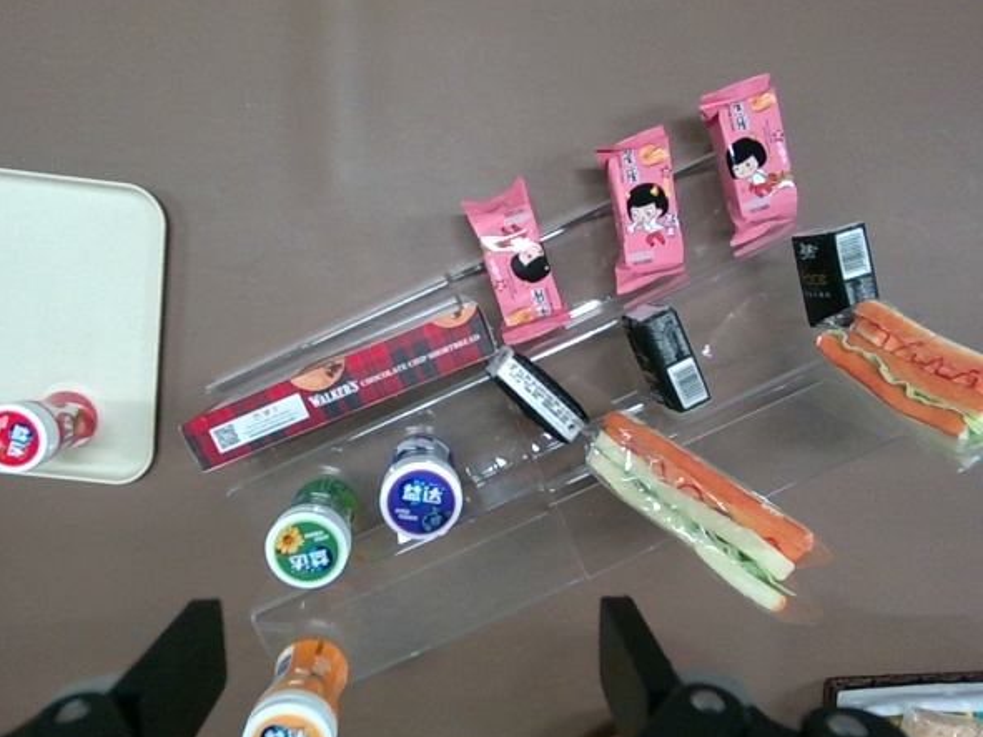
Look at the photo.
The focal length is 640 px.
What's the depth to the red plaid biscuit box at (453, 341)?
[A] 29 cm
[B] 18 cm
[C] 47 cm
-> [C]
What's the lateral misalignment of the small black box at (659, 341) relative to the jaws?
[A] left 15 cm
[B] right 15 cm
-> [B]
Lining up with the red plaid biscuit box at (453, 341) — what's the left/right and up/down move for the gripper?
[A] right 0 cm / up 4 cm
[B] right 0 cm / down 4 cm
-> [A]
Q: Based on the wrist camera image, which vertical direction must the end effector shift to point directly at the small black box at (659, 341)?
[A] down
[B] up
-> [B]
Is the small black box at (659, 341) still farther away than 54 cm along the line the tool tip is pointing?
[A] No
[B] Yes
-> [A]
